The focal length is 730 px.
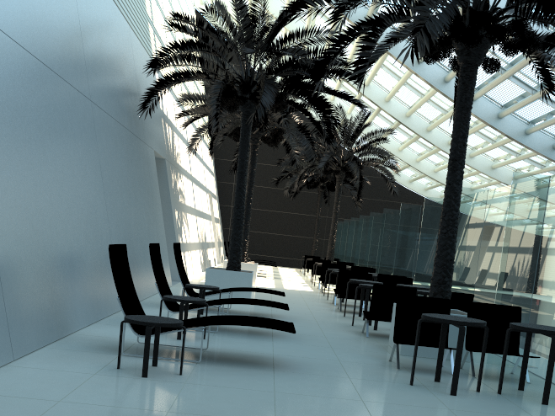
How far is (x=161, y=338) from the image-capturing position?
30.3 ft

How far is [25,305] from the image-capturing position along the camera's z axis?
24.2ft

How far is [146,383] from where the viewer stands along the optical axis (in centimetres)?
639

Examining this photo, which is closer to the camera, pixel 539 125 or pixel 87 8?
pixel 87 8

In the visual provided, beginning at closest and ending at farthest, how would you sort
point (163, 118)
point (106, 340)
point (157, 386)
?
point (157, 386), point (106, 340), point (163, 118)

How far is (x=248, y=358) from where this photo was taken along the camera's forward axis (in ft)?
27.4

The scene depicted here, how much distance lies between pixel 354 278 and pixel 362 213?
24637 mm

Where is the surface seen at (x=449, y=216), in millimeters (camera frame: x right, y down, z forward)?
(2441, 118, 10509)

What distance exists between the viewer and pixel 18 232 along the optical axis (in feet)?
24.7

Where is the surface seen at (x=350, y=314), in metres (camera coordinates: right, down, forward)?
(1.56, 2.26, 15.49)

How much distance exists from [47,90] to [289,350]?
4391mm

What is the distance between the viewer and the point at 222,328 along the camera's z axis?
1081 centimetres

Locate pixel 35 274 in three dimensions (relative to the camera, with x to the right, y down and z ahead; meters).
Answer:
(-2.56, 0.71, 7.85)

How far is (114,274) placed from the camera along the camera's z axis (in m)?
7.71

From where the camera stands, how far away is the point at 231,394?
629cm

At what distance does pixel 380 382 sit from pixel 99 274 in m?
4.87

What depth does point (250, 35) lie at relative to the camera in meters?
15.7

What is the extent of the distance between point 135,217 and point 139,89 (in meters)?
4.04

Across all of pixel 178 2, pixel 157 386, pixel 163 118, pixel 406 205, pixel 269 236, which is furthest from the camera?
pixel 269 236

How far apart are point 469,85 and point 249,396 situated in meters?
6.19

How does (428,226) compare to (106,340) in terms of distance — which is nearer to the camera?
(106,340)

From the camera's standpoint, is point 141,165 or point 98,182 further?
point 141,165

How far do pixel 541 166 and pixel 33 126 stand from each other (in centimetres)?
2053
